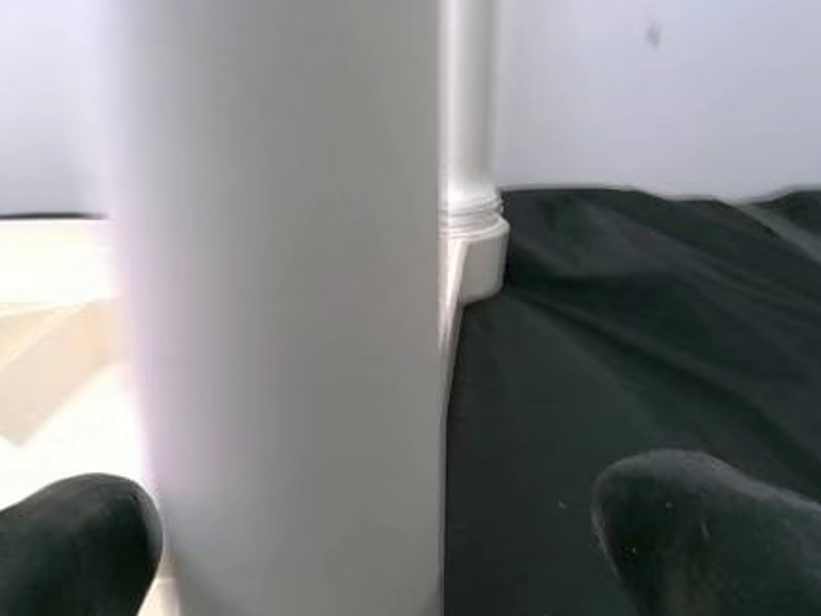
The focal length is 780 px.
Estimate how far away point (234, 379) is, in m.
0.084
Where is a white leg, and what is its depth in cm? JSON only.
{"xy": [272, 88], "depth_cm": 7.4}
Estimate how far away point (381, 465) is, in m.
0.089
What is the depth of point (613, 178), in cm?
51.7
